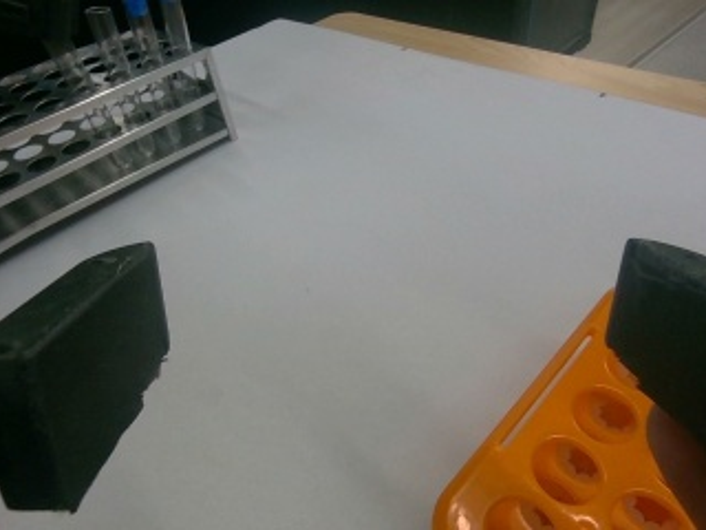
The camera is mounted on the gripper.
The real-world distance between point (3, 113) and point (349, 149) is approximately 22.4 centimetres.
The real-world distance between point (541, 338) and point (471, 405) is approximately 4.9 centimetres.
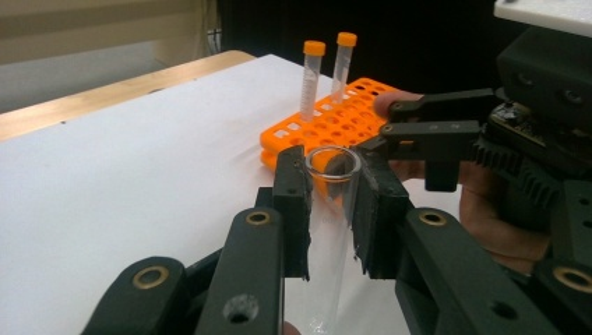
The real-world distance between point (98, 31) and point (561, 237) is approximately 176.7 centimetres.
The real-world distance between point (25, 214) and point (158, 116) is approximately 18.6 centimetres.
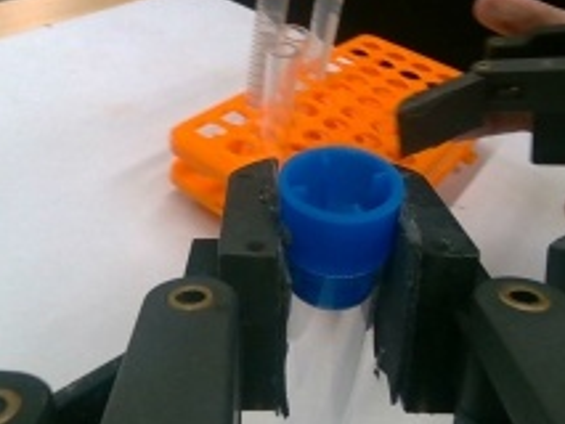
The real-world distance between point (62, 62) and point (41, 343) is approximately 26.8 centimetres.
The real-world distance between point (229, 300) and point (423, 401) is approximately 3.5 centimetres.
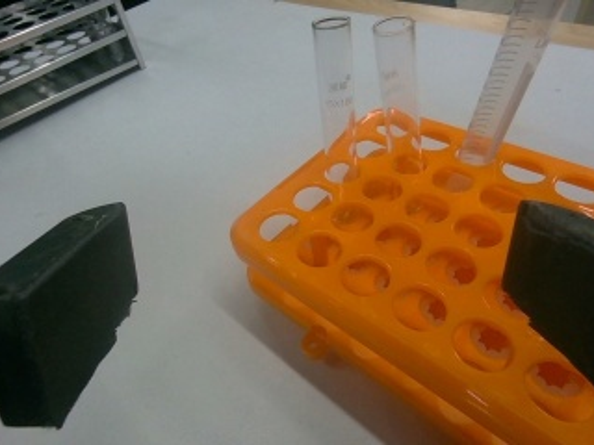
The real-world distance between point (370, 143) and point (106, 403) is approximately 17.8 centimetres.
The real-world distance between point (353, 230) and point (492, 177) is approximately 6.9 centimetres.
